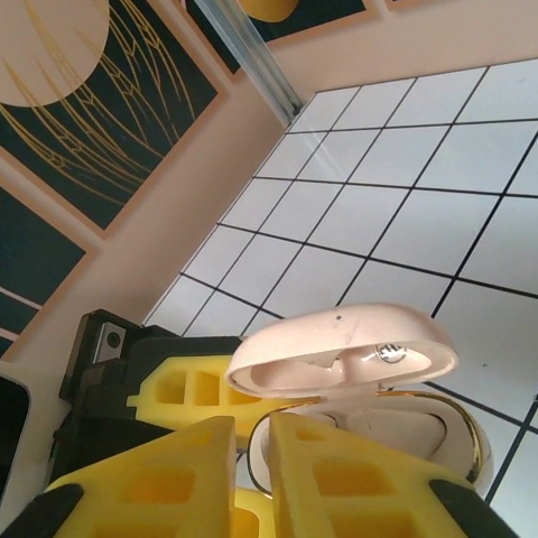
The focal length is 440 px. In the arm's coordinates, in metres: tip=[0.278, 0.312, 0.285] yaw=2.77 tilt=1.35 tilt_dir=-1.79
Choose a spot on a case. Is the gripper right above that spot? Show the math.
Case: at (434, 432)
Spot straight below the gripper: below the picture
Gap right in the picture: about 0.033 m
Gap up in the picture: about -0.001 m
Picture right, in the arm's axes = (cos(yaw), sin(yaw)) = (cos(2.77), sin(2.77)) = (-0.932, 0.363)
Picture up, in the arm's axes = (-sin(yaw), cos(yaw)) = (-0.363, -0.932)
Move = gap right * picture right + gap up * picture up = 0.033 * (-0.932, 0.363) + (-0.001) * (-0.363, -0.932) = (-0.030, 0.013) m
New position = tip + move = (0.278, 0.312) + (-0.030, 0.013) = (0.248, 0.325) m
Distance to move = sqrt((-0.030)^2 + 0.013^2) = 0.033 m
Lined up (within 0.02 m)? 0.033 >= 0.02, so no
